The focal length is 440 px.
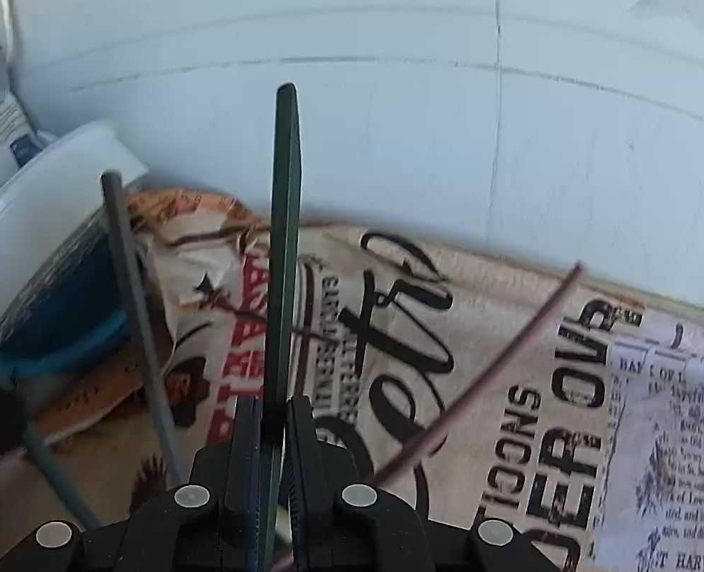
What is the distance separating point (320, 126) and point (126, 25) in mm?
155

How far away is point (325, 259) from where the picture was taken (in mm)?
311

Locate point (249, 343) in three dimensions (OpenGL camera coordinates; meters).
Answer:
(-0.073, -0.041, -0.308)

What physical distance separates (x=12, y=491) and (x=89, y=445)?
7.9cm

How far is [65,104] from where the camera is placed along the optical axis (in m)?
0.304

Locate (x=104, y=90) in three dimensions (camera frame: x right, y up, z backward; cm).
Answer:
(-18.8, 16.0, -28.4)

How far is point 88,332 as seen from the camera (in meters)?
0.255

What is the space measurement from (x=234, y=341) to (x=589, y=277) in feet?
0.833

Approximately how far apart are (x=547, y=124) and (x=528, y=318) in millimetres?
130

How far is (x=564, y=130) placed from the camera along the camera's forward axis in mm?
209

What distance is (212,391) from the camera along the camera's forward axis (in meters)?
0.283

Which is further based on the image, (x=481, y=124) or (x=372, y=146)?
(x=372, y=146)

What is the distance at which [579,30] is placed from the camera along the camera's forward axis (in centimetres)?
16.7

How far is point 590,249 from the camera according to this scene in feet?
0.830

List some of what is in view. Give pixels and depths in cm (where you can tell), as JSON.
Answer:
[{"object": "slim brown stick", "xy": [498, 359], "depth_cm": 28.2}, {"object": "thin grey rod", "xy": [136, 302], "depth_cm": 13.0}, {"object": "worktop", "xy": [669, 473]}]

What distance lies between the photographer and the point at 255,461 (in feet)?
0.290

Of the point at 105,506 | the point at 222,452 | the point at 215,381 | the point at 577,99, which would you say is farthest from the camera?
the point at 215,381

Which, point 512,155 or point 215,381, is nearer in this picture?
point 512,155
